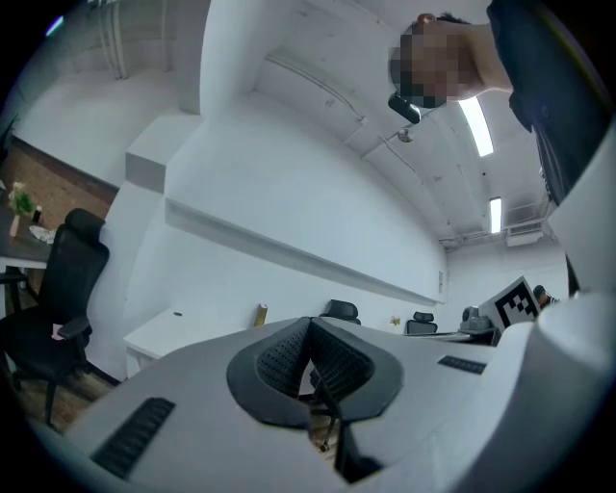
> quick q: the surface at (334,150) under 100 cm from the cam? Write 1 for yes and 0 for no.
0
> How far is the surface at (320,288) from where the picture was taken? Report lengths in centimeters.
Around 136.1 cm.
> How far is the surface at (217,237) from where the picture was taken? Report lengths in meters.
The surface at (217,237) sits about 0.998 m away.
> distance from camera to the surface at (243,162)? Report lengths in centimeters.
The camera is 102.8 cm from the surface at (243,162).
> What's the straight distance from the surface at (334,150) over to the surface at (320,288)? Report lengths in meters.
The distance is about 1.602 m.
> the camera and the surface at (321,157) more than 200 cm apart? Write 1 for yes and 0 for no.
0
